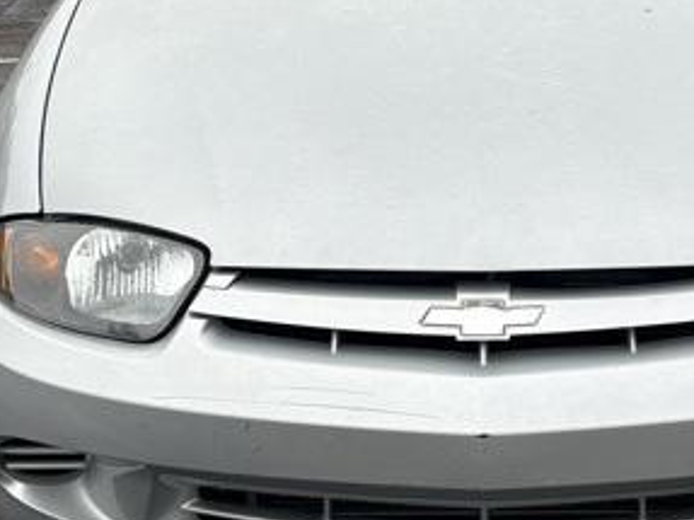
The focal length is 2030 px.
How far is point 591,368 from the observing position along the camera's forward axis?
3045mm

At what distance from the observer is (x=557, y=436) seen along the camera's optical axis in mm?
2975

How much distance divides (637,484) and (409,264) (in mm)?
480

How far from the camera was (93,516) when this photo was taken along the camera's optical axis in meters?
3.27

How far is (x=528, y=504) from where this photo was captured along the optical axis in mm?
3043

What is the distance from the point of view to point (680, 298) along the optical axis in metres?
3.11

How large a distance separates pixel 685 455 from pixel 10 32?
615 cm

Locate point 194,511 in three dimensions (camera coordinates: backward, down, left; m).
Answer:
(-3.20, 0.39, 0.24)

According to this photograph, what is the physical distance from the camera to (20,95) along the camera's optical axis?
12.5 feet

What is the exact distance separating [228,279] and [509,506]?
0.57 metres

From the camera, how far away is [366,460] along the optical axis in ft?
9.89

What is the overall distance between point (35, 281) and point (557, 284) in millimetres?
865

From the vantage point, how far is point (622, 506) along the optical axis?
3123 mm

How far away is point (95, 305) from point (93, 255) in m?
0.09

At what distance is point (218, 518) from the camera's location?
320 centimetres

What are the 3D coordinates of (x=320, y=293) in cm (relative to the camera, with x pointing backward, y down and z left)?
(-315, 5, 4)

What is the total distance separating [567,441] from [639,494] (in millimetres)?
163

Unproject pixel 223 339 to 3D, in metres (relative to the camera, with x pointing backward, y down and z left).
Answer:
(-3.17, 0.12, 0.19)
